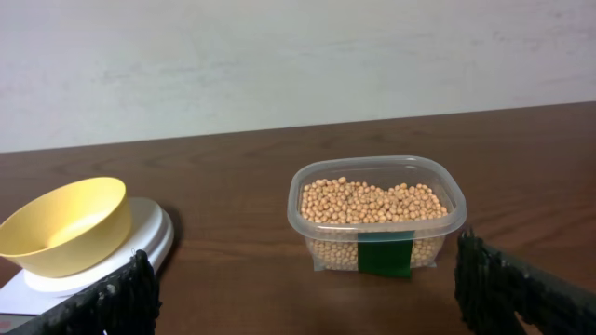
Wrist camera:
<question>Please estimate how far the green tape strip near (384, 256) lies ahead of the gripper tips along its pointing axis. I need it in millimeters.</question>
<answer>Something like 142 mm.</answer>
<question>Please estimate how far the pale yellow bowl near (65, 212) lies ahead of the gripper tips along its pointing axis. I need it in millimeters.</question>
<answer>Something like 214 mm.</answer>
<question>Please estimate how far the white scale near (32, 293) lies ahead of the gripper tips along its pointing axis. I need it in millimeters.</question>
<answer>Something like 142 mm.</answer>
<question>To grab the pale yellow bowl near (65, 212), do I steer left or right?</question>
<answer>Left, judging by the image.</answer>
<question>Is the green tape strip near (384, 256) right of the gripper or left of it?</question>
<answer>Right.</answer>
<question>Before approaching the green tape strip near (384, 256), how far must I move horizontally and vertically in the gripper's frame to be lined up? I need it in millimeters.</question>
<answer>To line the gripper up with the green tape strip near (384, 256) in its own frame, it should move 79 mm to the right and 116 mm down.</answer>
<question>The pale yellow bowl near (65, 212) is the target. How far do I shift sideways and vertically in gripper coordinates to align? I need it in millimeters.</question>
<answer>Move 263 mm to the left and 118 mm down.</answer>
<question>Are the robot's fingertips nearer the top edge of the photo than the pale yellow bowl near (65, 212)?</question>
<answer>No.</answer>
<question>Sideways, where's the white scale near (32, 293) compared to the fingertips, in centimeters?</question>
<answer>Looks like 25.9 cm to the left.</answer>
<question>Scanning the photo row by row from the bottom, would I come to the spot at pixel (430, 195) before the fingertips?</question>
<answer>No.</answer>
